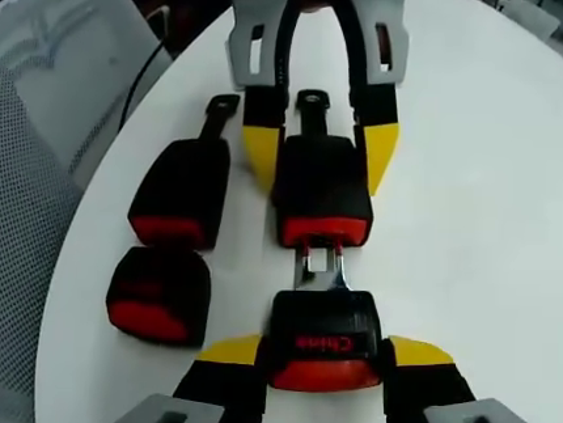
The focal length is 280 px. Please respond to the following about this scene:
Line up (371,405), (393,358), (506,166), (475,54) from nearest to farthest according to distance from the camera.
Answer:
(393,358)
(371,405)
(506,166)
(475,54)

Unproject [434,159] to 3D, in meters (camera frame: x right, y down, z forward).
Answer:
(0.126, -0.044, 0.204)

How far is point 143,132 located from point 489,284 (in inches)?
12.12

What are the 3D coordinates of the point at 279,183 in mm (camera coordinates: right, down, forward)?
(-1, -16, 164)

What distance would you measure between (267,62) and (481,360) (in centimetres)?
21.3

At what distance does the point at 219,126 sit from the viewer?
0.221 m

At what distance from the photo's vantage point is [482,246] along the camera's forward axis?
0.517ft

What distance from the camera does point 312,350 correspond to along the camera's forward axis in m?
0.104

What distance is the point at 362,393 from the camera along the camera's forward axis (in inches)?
4.61

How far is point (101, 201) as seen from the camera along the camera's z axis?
0.191 metres

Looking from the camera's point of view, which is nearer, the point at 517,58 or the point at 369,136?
the point at 369,136

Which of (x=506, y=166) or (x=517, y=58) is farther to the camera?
(x=517, y=58)

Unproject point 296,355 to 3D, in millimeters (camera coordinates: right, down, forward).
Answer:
(5, 59, 103)

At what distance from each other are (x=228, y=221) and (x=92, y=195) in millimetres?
128

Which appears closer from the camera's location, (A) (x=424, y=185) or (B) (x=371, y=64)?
(B) (x=371, y=64)

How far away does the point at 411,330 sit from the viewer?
0.133 meters

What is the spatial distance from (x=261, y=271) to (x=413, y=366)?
10.1cm

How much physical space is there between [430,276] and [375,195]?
0.221 feet

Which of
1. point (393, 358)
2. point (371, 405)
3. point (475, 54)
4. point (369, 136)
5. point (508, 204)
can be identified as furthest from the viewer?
point (475, 54)

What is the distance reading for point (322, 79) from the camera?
0.271 m

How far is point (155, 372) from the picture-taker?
0.125 m

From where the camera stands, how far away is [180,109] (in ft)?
0.817

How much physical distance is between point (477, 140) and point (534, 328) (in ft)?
0.605
